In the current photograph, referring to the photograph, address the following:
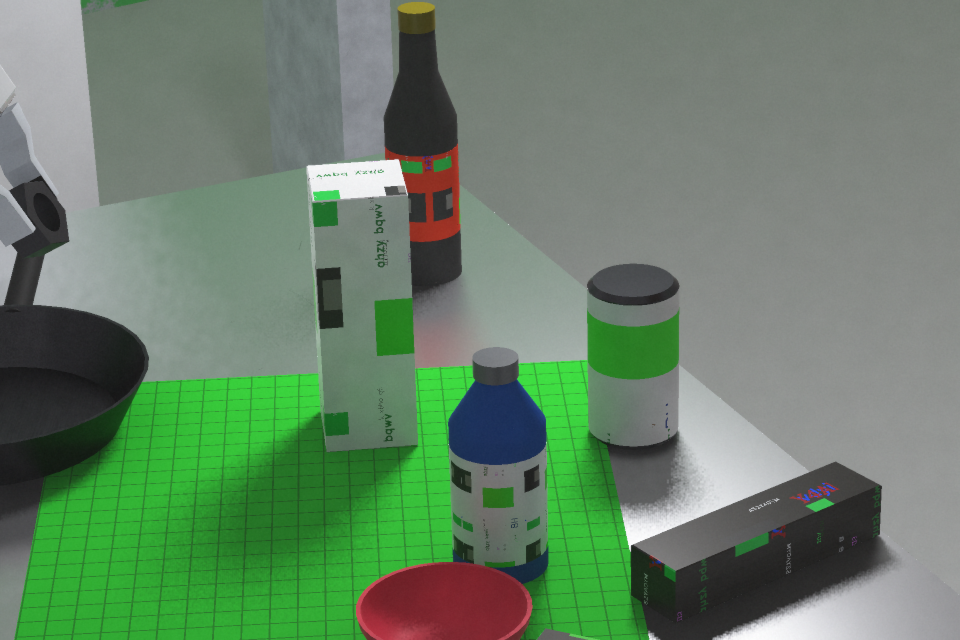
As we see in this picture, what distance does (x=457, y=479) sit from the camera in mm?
1752

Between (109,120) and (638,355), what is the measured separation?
9.399 feet

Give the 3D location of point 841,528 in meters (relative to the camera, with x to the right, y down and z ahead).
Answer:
(0.242, 0.140, 1.791)

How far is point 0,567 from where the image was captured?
1.81 metres

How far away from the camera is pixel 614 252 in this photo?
406.9cm

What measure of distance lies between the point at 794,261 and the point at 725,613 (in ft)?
7.63

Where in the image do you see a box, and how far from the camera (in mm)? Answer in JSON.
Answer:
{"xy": [754, 541], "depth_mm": 1742}

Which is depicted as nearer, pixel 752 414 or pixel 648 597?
pixel 648 597

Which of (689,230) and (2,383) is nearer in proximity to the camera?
(2,383)

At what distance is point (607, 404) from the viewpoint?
1928mm

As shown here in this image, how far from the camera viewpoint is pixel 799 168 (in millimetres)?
4358

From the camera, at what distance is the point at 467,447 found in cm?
173.3

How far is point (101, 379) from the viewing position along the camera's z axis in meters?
2.05

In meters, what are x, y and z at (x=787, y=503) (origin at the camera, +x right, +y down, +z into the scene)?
(0.205, 0.122, 1.782)

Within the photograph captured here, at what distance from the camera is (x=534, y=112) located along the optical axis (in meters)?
4.62

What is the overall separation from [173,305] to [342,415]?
0.31m

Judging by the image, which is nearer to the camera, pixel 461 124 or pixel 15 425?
pixel 15 425

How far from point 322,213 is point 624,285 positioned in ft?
0.73
